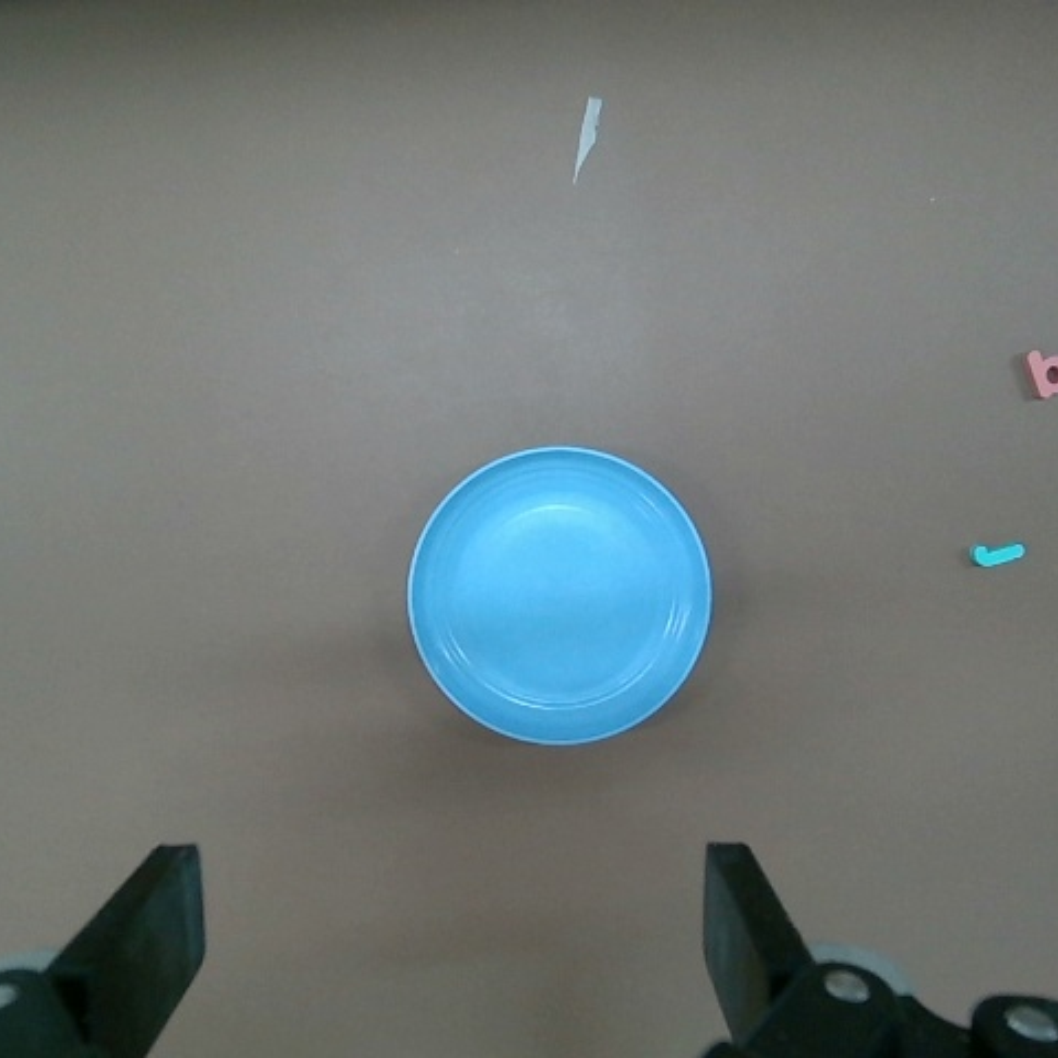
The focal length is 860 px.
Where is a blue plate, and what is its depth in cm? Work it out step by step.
Position in the image: (558, 574)
Edges: (454, 701), (666, 489)
Span in pixels = √((666 − 454)² + (701 − 489)²) = 300 px
Real span ≈ 19.7 cm
Distance from the camera = focal length × real span ÷ span in pixels = 860 × 19.7 ÷ 300 = 56.5 cm
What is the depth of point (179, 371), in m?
0.56
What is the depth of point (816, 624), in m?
0.58
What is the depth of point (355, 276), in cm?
55.6
